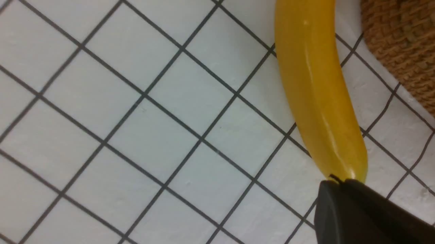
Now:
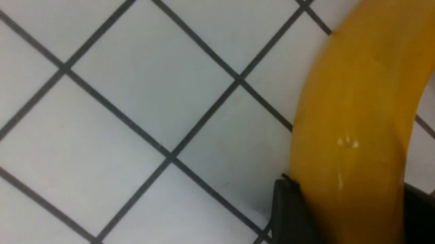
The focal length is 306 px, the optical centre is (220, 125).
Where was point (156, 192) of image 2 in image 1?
[174, 78]
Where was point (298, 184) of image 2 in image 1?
on the gripper
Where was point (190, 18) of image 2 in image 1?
out of view
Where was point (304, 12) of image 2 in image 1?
out of view
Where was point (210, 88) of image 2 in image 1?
[202, 17]
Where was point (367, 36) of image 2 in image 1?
out of view
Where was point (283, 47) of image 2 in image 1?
out of view
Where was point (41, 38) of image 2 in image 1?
out of view
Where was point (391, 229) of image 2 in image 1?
on the gripper
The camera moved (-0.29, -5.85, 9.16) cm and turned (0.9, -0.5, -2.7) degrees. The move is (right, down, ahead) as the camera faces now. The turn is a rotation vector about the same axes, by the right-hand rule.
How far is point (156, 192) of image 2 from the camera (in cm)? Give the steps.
In image 1: (174, 78)
Lens distortion: small
Corrected for the turn = (174, 78) rotated by (-0.9, 0.5, 2.7) degrees = (179, 81)
Disparity in y = 81 − 192 = -111 px
Pixels from centre = 81 − 125 = -44 px
Depth = (focal length × move down − pixels from centre × move ahead) ÷ disparity = (306 × (-5.85) − (-44) × 9.16) ÷ (-111) = (-1790.1 − (-403.04)) ÷ (-111) = -1387.06 ÷ (-111) = 12.5 cm
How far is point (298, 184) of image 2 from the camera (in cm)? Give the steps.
In image 1: it moves with the camera, so can't triangulate
Depth by eye ≈ 10.7 cm
